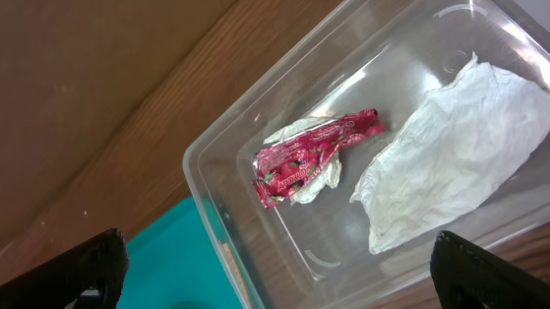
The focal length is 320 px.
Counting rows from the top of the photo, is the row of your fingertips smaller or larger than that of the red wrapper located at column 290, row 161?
Larger.
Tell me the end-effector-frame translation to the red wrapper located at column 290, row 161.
Right: 1.2 cm, down: 8.7 cm, forward: 20.2 cm.
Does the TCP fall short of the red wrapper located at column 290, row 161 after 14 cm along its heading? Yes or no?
Yes.
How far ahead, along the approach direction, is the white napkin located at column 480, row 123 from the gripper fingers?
17.1 cm.
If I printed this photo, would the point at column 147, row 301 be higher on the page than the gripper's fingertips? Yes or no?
No.
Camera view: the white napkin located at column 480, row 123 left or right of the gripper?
Right.
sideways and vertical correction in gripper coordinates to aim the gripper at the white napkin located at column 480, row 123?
Right: 16.7 cm, down: 3.2 cm.
